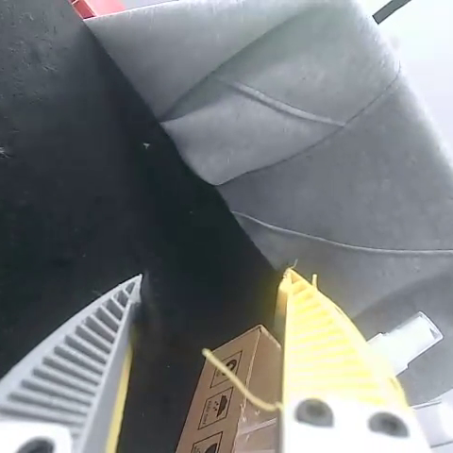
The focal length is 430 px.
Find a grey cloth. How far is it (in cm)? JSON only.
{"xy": [284, 99], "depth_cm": 37.9}
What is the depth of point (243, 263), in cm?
43.5
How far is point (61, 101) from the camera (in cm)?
34.8
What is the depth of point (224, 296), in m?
0.374
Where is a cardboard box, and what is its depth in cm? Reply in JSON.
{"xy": [223, 424], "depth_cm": 23.8}
